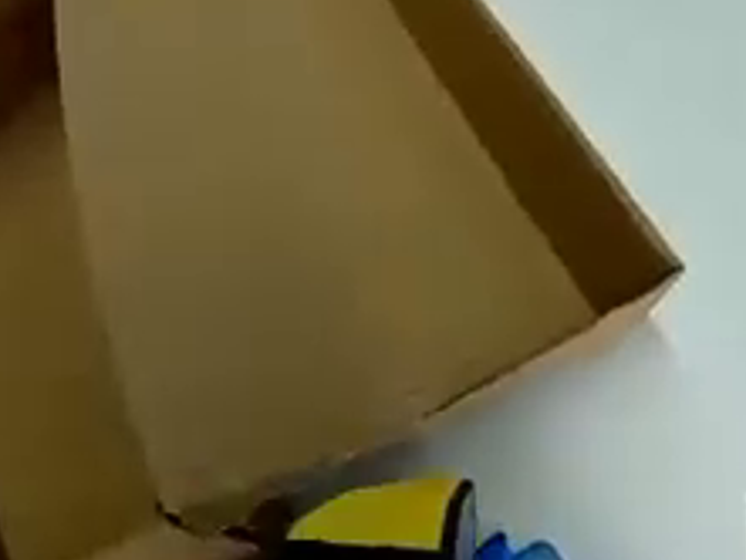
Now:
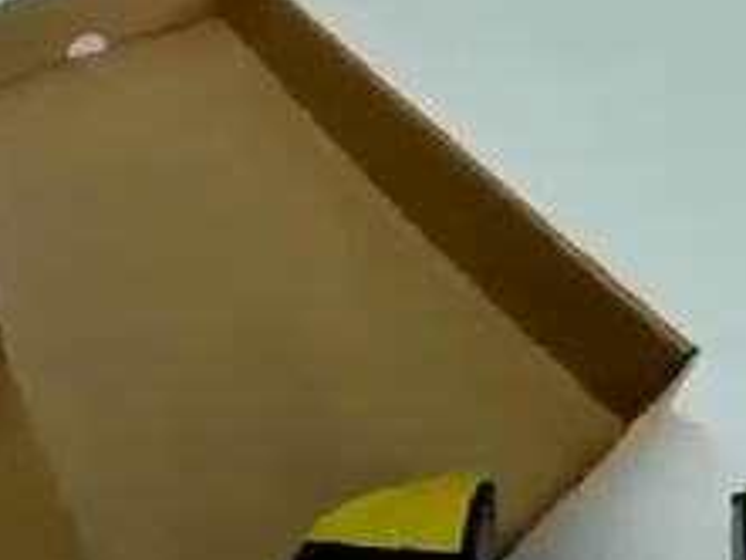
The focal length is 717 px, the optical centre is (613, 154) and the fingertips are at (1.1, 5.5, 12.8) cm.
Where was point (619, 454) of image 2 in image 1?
[585, 340]
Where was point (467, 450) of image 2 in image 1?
[454, 320]
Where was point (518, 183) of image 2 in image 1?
[567, 92]
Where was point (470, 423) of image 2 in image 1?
[466, 299]
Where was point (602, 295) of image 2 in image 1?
[614, 206]
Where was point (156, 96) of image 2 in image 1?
out of view
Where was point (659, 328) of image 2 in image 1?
[656, 244]
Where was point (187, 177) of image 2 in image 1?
[270, 20]
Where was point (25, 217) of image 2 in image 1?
[111, 23]
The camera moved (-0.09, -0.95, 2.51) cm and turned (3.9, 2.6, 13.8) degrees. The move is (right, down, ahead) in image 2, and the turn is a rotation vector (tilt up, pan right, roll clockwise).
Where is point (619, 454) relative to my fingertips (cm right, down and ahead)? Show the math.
Same point in image 1: (585, 340)
Lens distortion: too large to triangulate
Estimated depth ≈ 18.7 cm
Right of the camera ≈ 0.2 cm
Down from the camera ≈ 8.4 cm
Offset = (right, down, depth) - fingertips = (0.2, 8.4, 18.7) - (1.1, 5.5, 12.8) = (-0.9, 2.9, 5.9) cm
Between the fingers? no
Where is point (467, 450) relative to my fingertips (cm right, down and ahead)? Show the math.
Same point in image 1: (454, 320)
Lens distortion: too large to triangulate
Estimated depth ≈ 19.1 cm
Right of the camera ≈ -4.2 cm
Down from the camera ≈ 8.5 cm
Offset = (right, down, depth) - fingertips = (-4.2, 8.5, 19.1) - (1.1, 5.5, 12.8) = (-5.3, 3.0, 6.3) cm
Between the fingers? no
